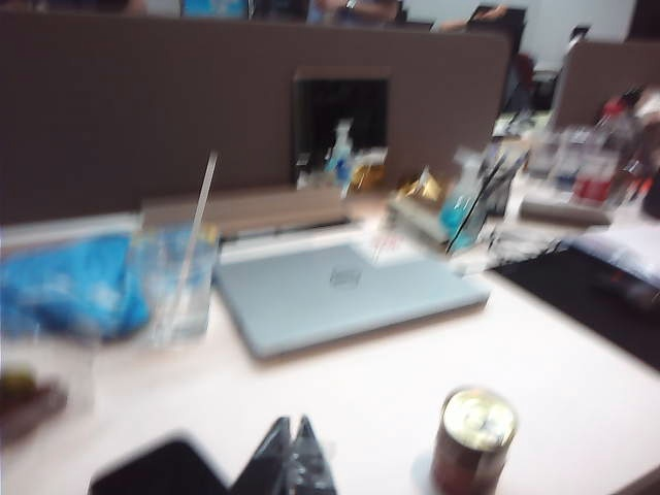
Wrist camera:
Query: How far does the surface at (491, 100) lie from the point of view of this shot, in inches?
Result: 42
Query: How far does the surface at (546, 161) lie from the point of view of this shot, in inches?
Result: 45
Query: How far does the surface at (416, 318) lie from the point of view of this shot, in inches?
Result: 23
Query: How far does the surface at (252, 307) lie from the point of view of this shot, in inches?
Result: 22
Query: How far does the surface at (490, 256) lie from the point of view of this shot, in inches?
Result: 31
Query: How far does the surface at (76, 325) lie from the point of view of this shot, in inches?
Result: 20
